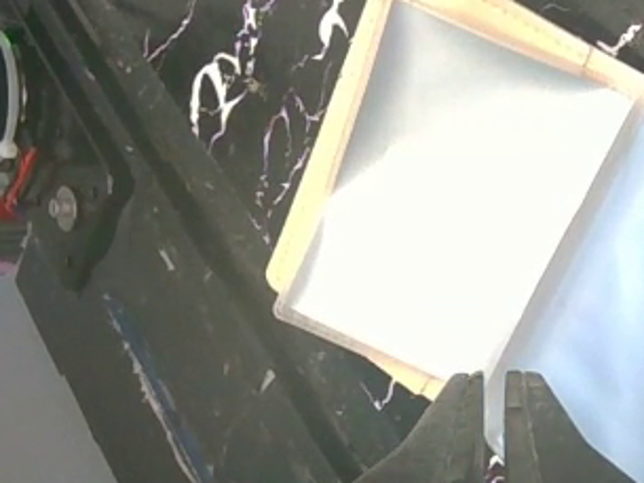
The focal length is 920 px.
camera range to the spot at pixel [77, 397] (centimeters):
44.1
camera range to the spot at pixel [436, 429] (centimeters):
11.1
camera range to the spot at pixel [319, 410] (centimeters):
31.0
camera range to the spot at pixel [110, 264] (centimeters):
41.8
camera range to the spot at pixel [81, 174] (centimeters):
41.8
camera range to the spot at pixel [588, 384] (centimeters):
20.5
